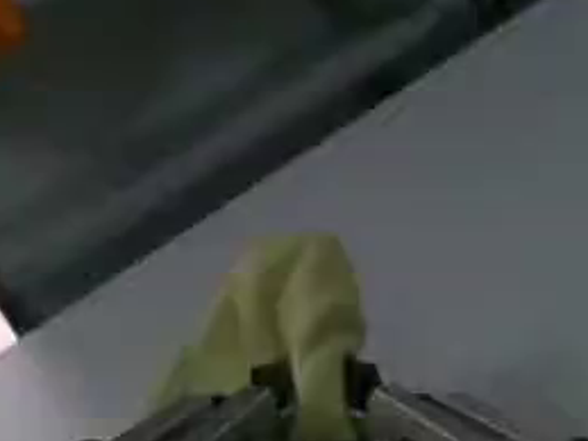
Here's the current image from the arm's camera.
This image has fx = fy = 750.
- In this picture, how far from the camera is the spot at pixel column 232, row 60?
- Maybe 5.2 ft.
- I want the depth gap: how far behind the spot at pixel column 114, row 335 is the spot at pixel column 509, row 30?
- The gap is 0.8 ft.
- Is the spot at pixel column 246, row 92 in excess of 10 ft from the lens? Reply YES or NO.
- NO
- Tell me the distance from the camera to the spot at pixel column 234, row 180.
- Approximately 5.2 ft.
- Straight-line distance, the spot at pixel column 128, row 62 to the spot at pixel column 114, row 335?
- Just about 3.5 ft.
